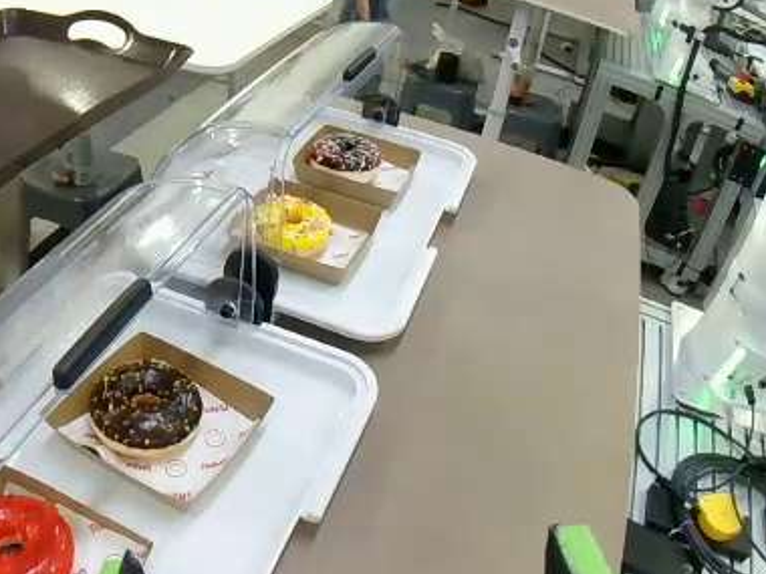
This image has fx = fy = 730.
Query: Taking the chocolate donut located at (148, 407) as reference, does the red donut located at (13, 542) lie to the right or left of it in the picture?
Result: left
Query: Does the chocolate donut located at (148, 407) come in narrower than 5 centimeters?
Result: no
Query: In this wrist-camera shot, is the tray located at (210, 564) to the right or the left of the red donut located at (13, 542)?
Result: right
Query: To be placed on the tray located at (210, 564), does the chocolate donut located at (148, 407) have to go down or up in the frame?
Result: down
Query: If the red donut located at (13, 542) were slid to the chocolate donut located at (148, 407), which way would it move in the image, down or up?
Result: up
